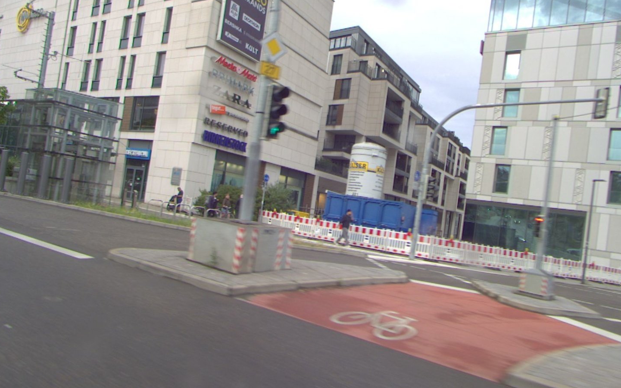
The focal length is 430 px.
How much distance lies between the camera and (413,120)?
6333 cm

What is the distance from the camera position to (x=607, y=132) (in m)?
28.3

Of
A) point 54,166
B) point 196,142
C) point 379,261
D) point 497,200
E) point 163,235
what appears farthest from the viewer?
point 497,200

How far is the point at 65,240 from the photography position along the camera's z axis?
30.1 ft

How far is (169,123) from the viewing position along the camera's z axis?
30958mm

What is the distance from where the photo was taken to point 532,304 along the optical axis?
832cm

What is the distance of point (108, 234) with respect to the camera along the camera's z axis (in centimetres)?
1078

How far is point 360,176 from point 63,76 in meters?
30.3

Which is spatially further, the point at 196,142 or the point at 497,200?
the point at 497,200

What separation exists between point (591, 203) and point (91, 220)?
3020 cm

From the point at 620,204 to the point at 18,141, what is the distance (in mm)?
35101

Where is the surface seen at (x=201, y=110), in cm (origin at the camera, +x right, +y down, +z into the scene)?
(-741, -549, 2943)

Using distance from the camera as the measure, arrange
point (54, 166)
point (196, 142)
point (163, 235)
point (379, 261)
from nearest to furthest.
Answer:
point (163, 235), point (379, 261), point (54, 166), point (196, 142)

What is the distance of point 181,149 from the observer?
29.9 meters

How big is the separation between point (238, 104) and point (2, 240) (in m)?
24.8

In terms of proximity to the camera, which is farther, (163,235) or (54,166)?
(54,166)

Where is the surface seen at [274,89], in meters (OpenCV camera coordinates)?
(-0.63, -1.77, 7.59)

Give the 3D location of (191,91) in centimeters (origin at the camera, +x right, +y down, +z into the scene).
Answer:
(-817, -685, 2991)

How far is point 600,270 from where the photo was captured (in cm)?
2454

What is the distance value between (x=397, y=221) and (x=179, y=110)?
17.9 meters

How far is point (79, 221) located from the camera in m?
12.6

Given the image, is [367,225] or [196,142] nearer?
[367,225]

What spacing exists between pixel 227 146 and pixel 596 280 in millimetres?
25551
